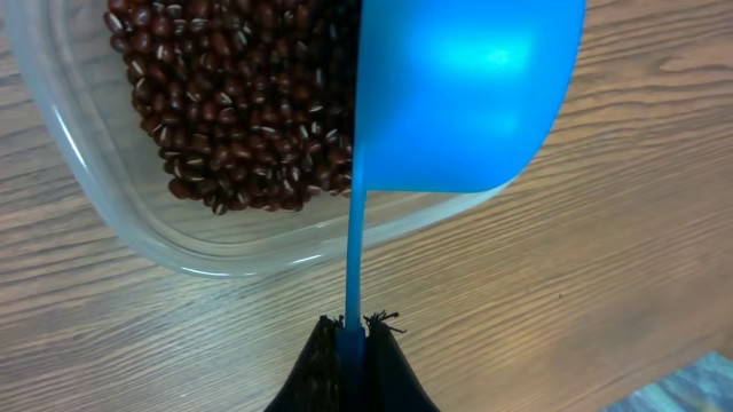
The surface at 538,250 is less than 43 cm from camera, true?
yep
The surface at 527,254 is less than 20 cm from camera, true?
nope
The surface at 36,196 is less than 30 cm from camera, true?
yep
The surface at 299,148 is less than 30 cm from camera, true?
yep
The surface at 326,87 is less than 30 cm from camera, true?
yep
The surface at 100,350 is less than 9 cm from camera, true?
nope
